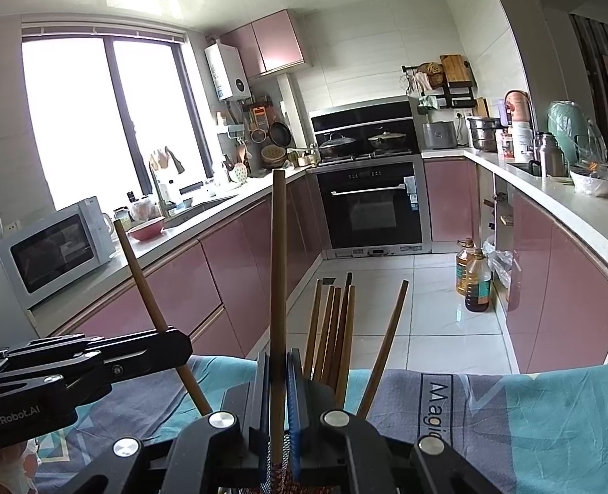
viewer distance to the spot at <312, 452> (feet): 0.2
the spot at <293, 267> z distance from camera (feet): 6.8
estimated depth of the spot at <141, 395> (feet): 1.2
